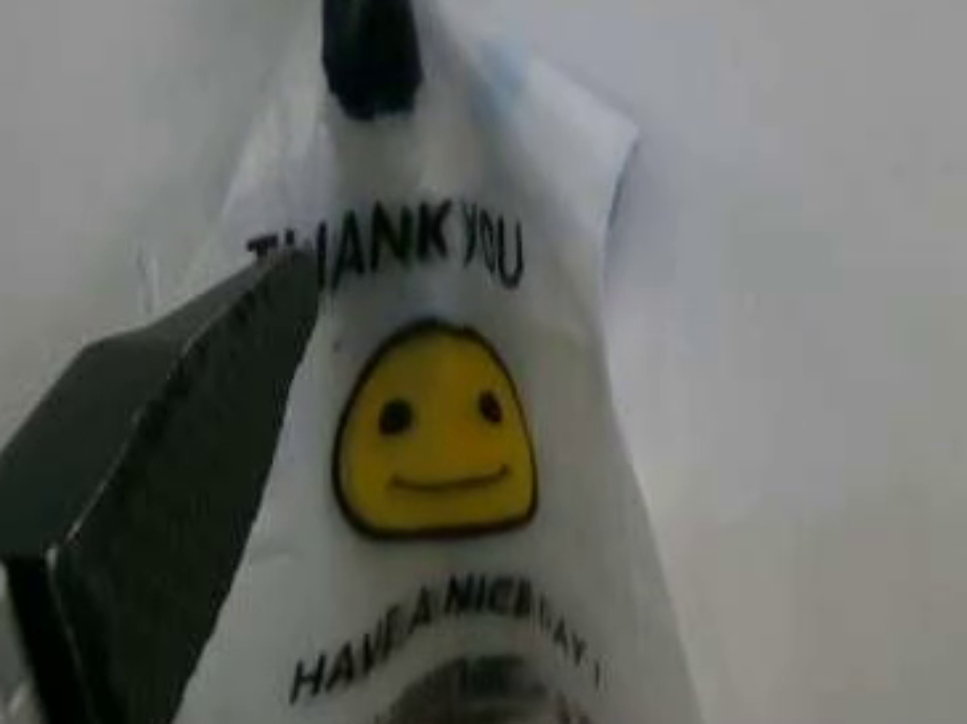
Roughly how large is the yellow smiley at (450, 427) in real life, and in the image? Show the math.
Real size ~ 9.1 cm
Endpoints: (334, 442), (523, 418)
Size in the image = sqrt((523 - 334)**2 + (442 - 418)**2) = 191 px
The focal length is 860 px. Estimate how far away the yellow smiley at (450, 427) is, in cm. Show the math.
Depth = focal length * real size / size in the image = 860 * 9.1 / 191 = 41.0 cm
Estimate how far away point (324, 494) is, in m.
0.410
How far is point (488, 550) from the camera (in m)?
0.434
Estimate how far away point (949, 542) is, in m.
0.406
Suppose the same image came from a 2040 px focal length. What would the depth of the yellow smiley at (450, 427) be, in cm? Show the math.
Depth = focal length * real size / size in the image = 2040 * 9.1 / 191 = 97.2 cm
